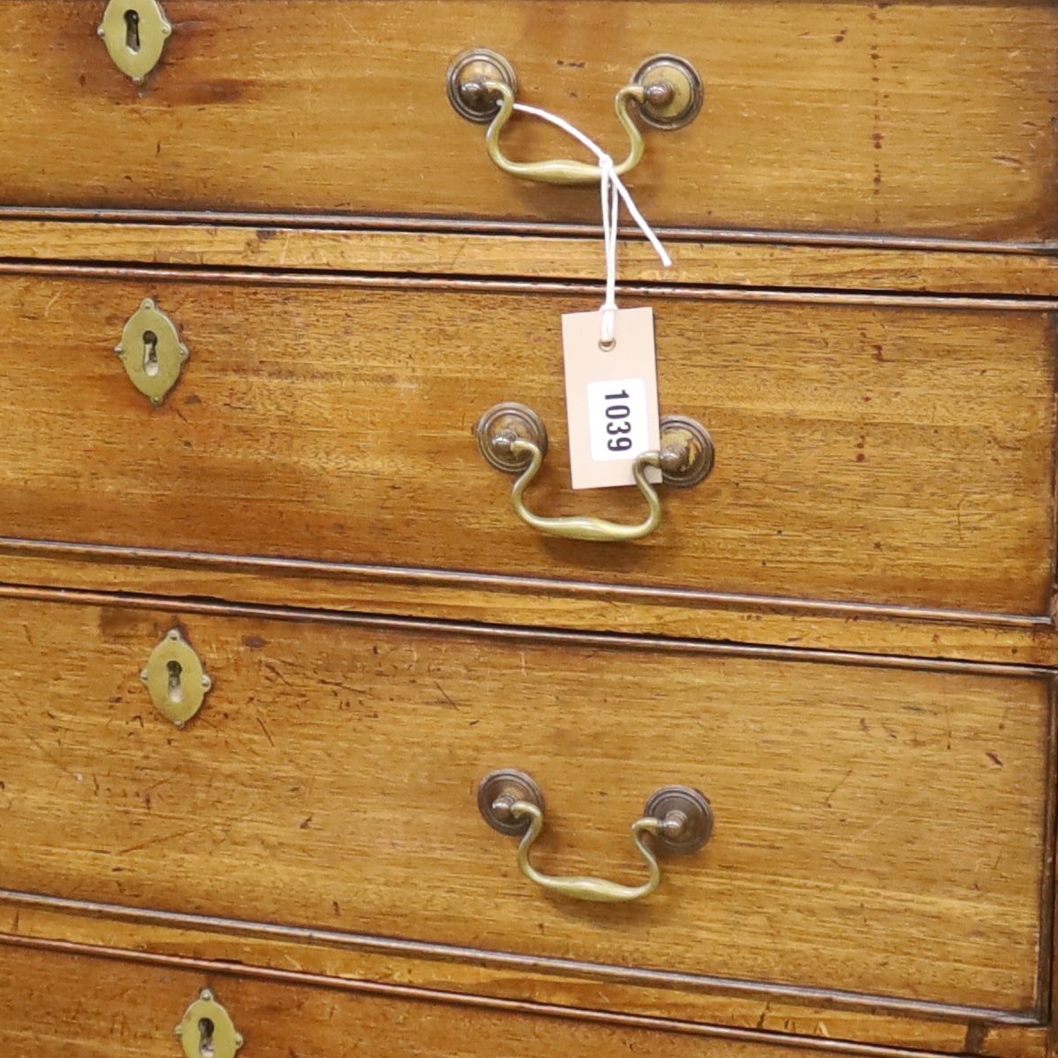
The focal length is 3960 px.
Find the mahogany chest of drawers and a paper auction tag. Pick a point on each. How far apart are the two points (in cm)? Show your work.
Mahogany chest of drawers: pixel (339, 657), depth ≈ 182.8 cm
Paper auction tag: pixel (610, 397), depth ≈ 173.0 cm
Offset across the image ≈ 16.2 cm
Depth offset = 182.8 − 173.0 = 9.8 cm
Total distance = √(offset across the image² + depth offset²) = √(16.2² + 9.8²) = 18.9 cm
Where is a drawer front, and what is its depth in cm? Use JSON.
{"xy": [276, 81], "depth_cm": 174.7}
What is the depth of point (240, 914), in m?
1.891
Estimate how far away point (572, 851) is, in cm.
181.3
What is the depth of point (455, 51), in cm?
171.1
